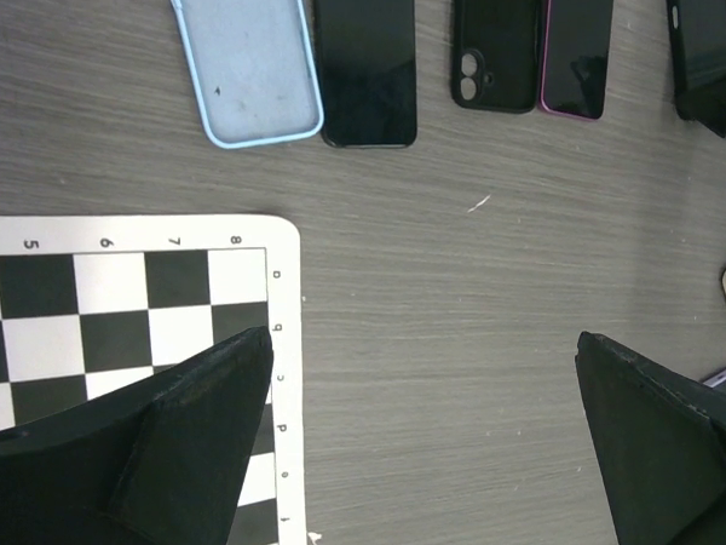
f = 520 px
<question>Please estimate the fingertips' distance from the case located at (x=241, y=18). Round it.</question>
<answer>~28 cm</answer>
